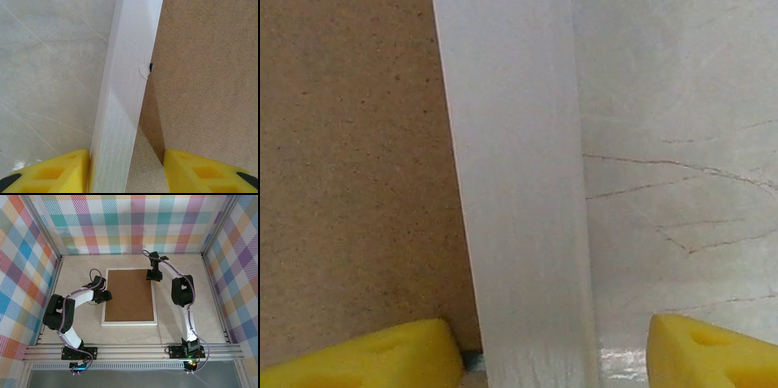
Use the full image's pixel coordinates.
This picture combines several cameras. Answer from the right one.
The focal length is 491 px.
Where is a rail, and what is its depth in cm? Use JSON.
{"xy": [508, 81], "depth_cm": 8.7}
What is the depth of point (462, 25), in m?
0.086
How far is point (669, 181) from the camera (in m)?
0.098
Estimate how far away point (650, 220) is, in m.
0.101
